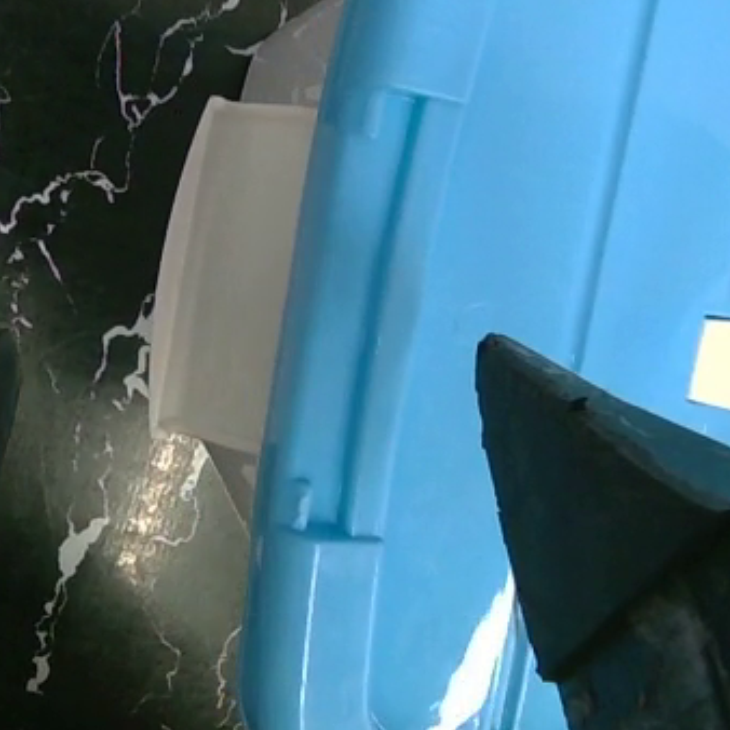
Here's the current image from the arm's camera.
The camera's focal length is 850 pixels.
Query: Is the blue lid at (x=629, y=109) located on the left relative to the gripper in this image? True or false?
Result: false
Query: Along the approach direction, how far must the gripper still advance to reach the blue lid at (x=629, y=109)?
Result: To be level with the blue lid at (x=629, y=109), the gripper must still advance 6.0 cm.
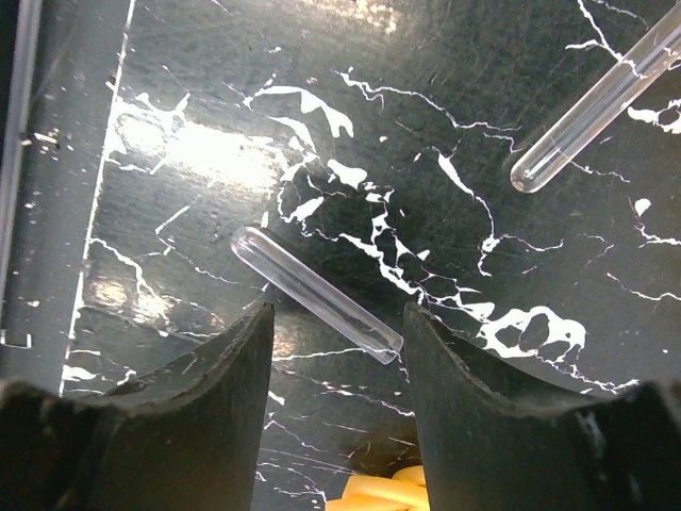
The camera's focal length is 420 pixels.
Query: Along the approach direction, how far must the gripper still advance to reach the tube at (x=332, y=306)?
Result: To be level with the tube at (x=332, y=306), the gripper must still advance 1.2 cm.
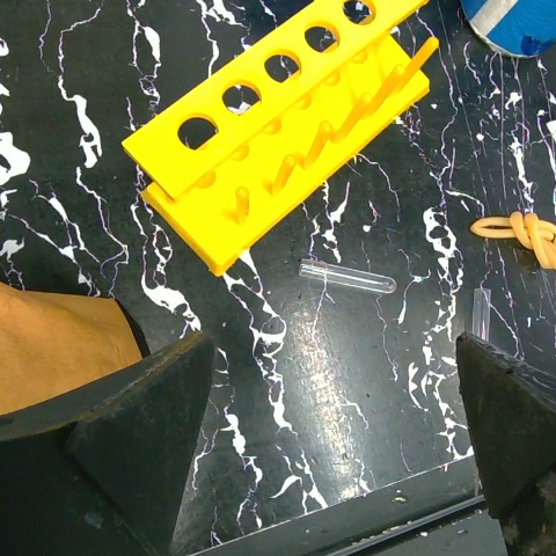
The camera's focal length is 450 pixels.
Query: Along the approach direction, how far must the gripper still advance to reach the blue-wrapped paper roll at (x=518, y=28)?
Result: To be level with the blue-wrapped paper roll at (x=518, y=28), the gripper must still advance 32.3 cm.
